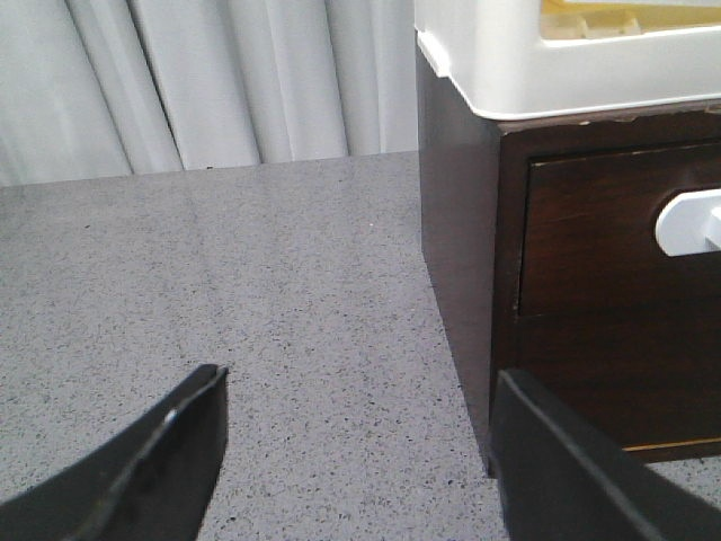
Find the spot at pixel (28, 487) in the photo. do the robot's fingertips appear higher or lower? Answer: higher
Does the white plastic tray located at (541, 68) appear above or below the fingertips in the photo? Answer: above
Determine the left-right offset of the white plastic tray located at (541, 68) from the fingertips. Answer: right 7.0 cm
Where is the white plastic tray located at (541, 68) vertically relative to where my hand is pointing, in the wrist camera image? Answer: up 6.1 cm
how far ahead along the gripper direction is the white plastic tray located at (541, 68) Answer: 12.3 cm
